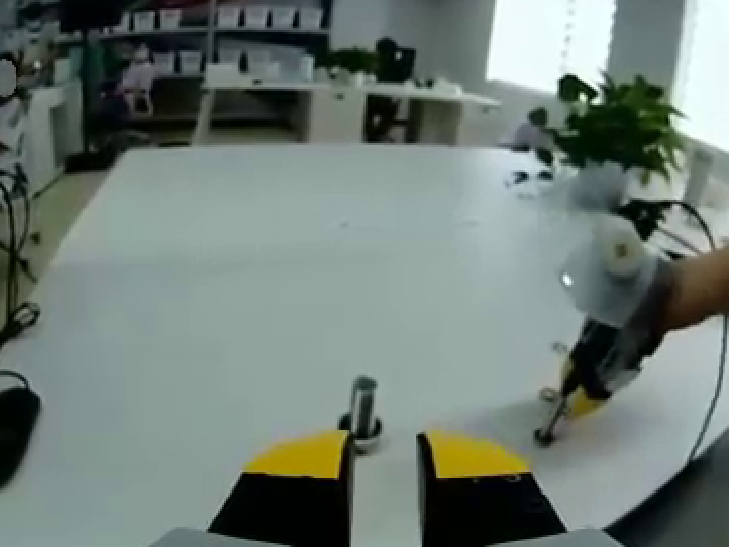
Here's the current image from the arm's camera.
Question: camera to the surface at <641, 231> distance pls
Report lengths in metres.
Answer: about 0.881 m

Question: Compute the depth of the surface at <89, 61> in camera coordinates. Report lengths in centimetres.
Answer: about 299.7 cm

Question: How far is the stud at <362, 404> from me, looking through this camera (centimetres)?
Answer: about 32.3 cm

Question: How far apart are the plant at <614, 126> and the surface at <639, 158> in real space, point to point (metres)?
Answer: about 0.108 m

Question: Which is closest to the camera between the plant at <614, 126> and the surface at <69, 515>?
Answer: the surface at <69, 515>

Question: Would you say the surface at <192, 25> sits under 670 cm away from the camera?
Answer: yes

